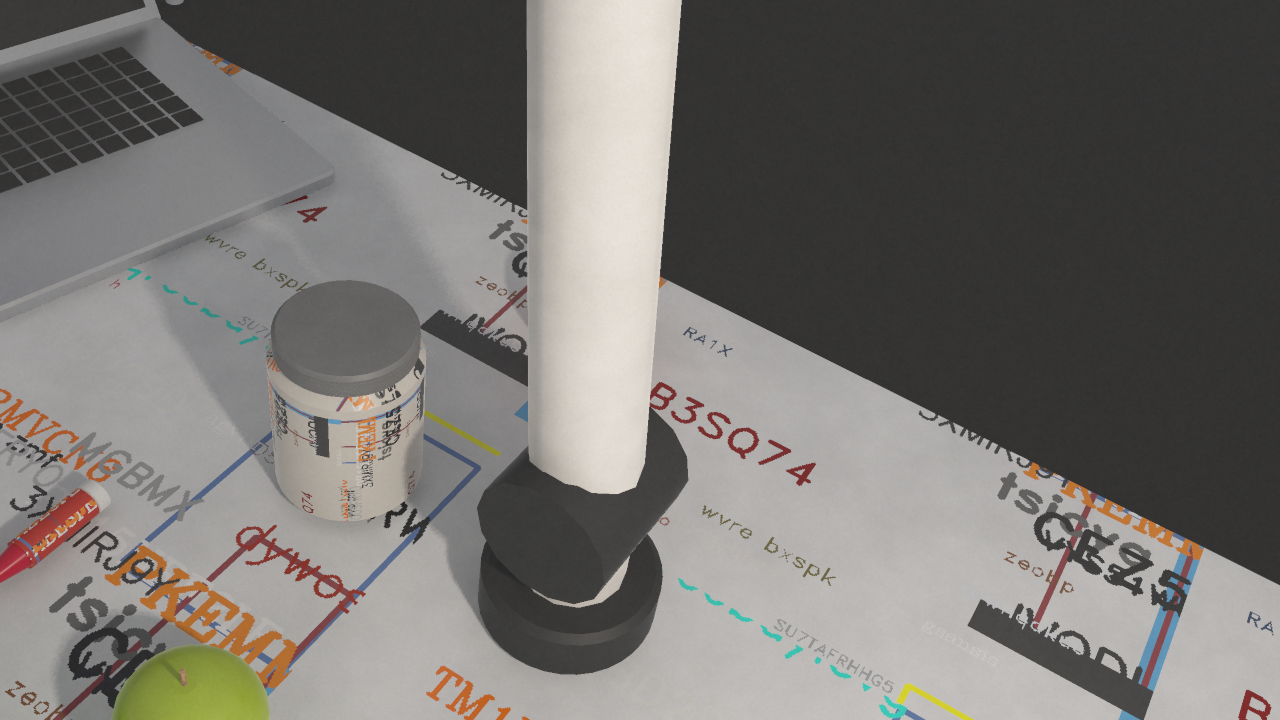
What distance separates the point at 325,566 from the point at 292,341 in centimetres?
12.8

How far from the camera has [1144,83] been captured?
2.417 m

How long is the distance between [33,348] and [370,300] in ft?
0.792

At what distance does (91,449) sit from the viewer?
74.4cm

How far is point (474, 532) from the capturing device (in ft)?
2.428

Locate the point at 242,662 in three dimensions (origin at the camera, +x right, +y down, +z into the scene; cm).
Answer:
(-18.2, 13.8, 60.8)

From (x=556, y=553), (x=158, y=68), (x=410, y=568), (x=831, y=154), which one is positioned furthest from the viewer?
(x=831, y=154)

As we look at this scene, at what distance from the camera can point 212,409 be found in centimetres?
77.7

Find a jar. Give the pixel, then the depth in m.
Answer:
(347,399), 0.665 m

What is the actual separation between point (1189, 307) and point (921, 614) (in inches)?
55.30

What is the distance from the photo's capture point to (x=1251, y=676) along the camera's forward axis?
744mm

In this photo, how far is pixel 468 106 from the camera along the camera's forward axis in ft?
6.805

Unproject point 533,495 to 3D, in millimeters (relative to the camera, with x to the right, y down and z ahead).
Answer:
(-49, 62, 607)

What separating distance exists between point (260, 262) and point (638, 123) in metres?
0.459

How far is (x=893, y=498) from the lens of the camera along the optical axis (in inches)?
31.55

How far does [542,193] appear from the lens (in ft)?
1.682

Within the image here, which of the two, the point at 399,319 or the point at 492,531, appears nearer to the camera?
the point at 492,531

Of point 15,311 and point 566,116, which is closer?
point 566,116
